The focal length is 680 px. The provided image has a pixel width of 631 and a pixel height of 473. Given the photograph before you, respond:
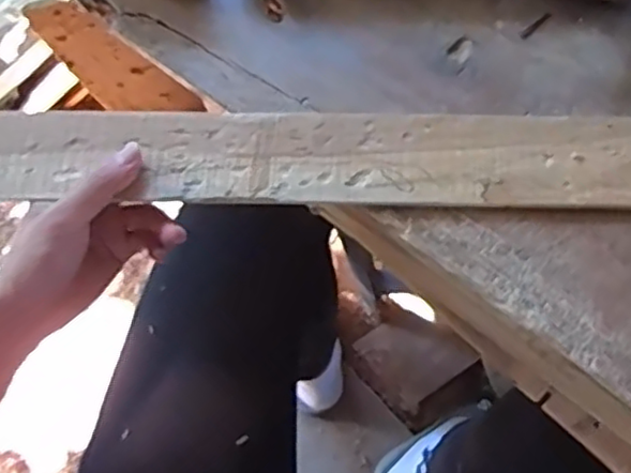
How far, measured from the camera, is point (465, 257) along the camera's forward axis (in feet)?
1.383

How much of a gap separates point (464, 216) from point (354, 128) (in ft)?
0.309

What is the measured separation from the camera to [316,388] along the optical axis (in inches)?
40.59

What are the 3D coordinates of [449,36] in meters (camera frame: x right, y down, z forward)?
(0.098, -0.145, 0.472)

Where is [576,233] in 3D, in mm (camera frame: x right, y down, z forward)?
(167, -1, 413)

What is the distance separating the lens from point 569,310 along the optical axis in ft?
1.311

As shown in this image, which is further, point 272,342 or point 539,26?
point 272,342

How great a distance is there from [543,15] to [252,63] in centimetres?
21.5

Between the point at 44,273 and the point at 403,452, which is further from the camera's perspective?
the point at 403,452

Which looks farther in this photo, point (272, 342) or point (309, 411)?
point (309, 411)

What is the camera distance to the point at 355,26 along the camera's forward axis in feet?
1.608

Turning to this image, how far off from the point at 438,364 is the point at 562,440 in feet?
1.803

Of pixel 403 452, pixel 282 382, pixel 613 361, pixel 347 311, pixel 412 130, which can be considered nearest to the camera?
pixel 613 361

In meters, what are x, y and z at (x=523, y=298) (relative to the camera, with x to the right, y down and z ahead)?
(0.129, 0.038, 0.408)

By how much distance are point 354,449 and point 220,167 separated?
2.416ft

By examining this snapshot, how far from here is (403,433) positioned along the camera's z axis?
42.92 inches

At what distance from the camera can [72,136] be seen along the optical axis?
1.596 feet

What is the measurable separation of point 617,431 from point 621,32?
285mm

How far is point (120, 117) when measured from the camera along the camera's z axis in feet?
1.590

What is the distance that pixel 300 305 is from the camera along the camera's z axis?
72.8 centimetres

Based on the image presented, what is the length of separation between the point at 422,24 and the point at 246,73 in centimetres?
13.1

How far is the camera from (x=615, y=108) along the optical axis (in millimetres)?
435

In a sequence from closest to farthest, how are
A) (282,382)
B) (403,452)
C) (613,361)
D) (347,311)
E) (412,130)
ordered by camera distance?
(613,361) → (412,130) → (282,382) → (403,452) → (347,311)
